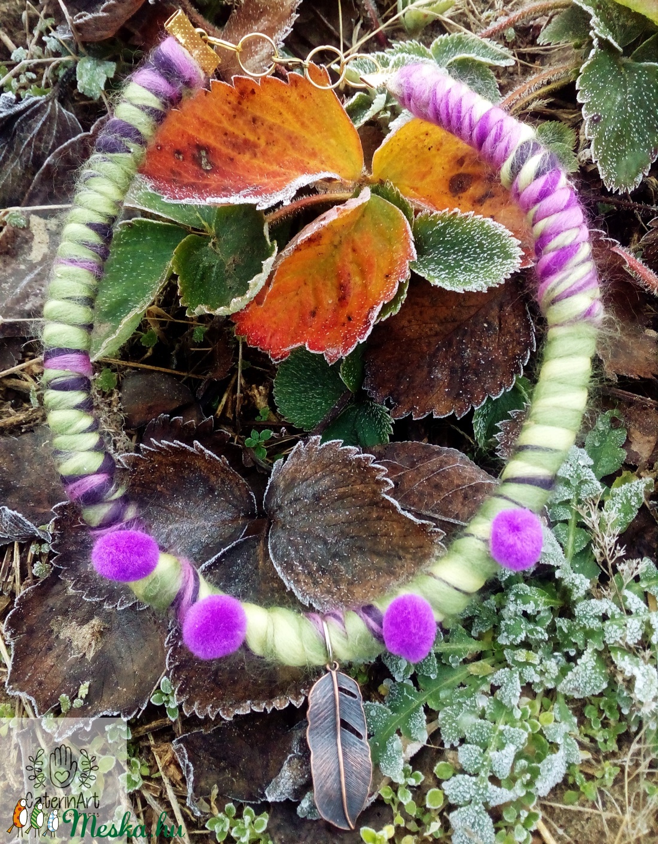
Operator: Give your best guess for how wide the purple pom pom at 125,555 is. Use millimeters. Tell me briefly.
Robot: Approximately 18mm.
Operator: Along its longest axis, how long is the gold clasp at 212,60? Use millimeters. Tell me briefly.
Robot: around 63mm
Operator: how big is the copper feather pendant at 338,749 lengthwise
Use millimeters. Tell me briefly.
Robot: close to 44mm
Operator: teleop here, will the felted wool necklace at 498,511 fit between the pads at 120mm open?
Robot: no
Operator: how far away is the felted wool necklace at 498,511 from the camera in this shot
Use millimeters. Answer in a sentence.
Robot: I'd estimate 241mm.
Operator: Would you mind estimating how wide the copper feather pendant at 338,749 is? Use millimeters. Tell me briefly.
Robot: 15mm wide.
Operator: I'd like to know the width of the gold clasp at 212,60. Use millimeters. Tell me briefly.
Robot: Best guess: 13mm.
